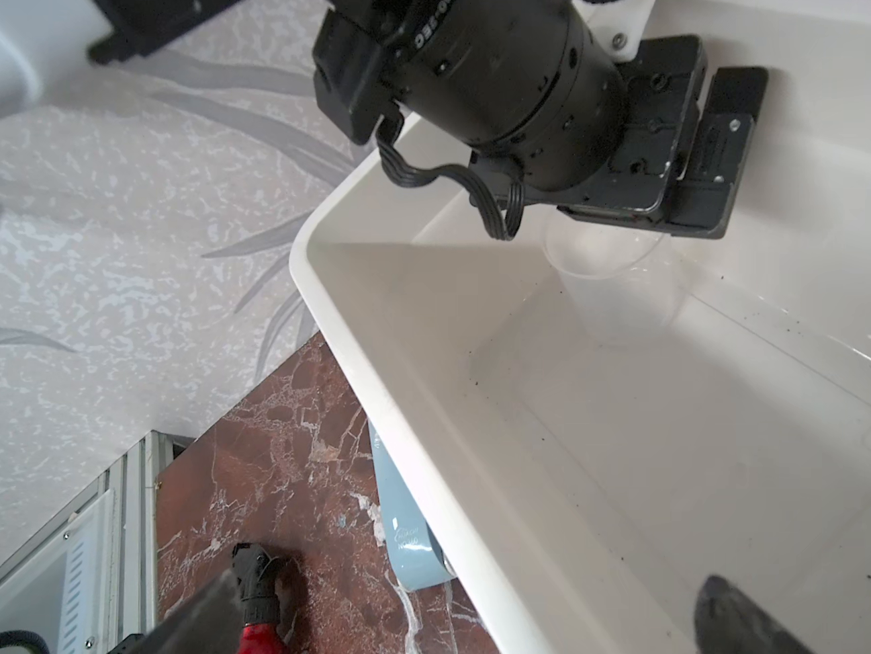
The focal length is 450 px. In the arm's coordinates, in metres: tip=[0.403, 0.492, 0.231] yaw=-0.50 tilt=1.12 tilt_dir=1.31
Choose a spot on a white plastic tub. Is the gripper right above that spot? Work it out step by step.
White plastic tub: at (856, 445)
Where the gripper would land: (524, 612)
Error right in the picture ≈ 0.139 m
Error up in the picture ≈ 0.079 m
Picture right, in the arm's axes = (cos(yaw), sin(yaw)) = (cos(-0.50), sin(-0.50)) = (0.878, -0.479)
Picture up, in the arm's axes = (-sin(yaw), cos(yaw)) = (0.479, 0.878)
Move = error right × picture right + error up × picture up = 0.139 × (0.878, -0.479) + 0.079 × (0.479, 0.878) = (0.160, 0.003) m
Goal = tip + move = (0.403, 0.492) + (0.160, 0.003) = (0.563, 0.495) m
Length of the move = √(0.160² + 0.003²) = 0.160 m
Lined up (within 0.02 m)? 0.160 ≥ 0.02, so no
